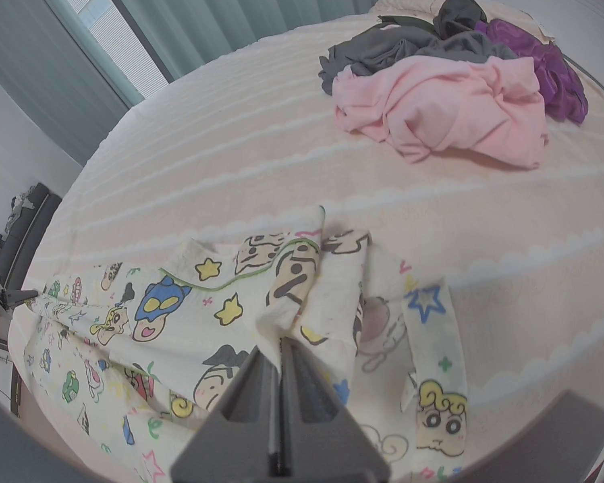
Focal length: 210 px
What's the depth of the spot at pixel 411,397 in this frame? 9.9 cm.
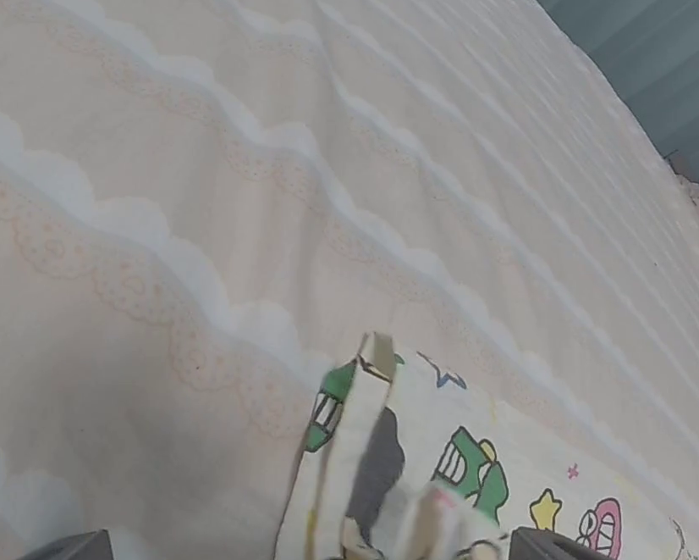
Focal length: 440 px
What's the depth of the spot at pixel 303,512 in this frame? 11.7 cm.
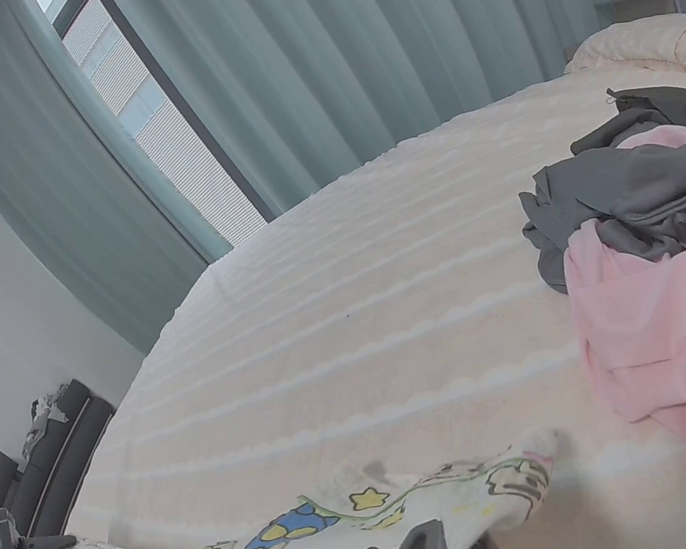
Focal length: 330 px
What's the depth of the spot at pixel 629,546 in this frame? 7.0 cm.
